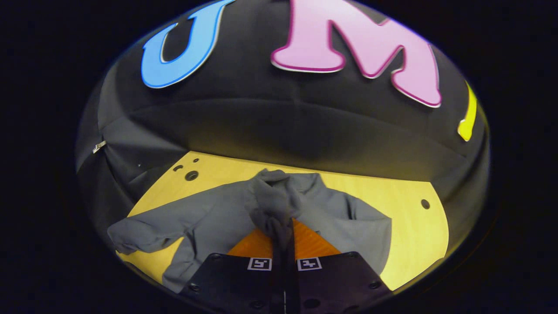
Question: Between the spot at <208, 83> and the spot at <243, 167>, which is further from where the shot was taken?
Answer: The spot at <243, 167>.

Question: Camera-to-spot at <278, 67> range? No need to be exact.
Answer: Approx. 7 inches.

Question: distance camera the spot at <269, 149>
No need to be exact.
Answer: Approx. 16 inches.

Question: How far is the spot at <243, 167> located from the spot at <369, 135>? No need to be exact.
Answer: Approx. 15 inches.

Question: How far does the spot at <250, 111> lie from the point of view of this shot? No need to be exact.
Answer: Approx. 11 inches.

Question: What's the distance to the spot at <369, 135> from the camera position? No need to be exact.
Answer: Approx. 11 inches.

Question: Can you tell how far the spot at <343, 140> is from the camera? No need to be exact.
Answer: Approx. 12 inches.

